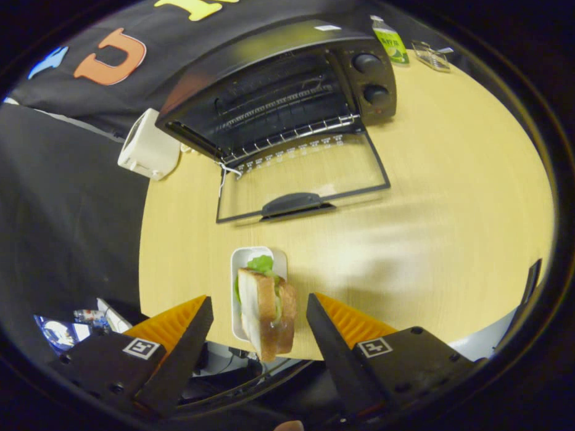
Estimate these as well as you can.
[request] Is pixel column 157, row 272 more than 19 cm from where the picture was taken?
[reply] Yes
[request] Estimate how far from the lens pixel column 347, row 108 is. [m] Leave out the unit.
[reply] 0.246
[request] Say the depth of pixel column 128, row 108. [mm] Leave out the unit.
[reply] 480
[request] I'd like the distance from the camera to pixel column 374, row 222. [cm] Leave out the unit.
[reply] 23.4
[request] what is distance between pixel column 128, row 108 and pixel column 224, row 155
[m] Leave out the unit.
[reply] 0.659
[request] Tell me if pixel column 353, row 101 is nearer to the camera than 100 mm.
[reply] No
